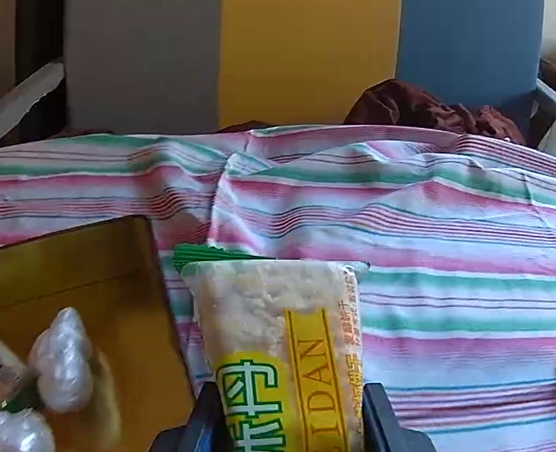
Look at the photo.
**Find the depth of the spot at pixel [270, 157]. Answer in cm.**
49.2 centimeters

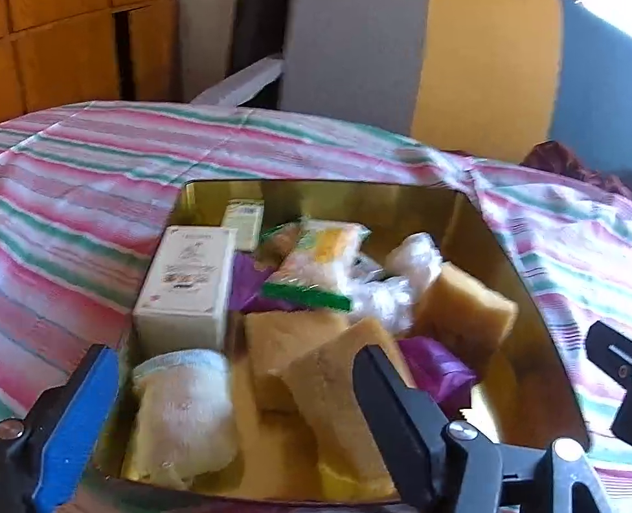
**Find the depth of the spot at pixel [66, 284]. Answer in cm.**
29.4 centimeters

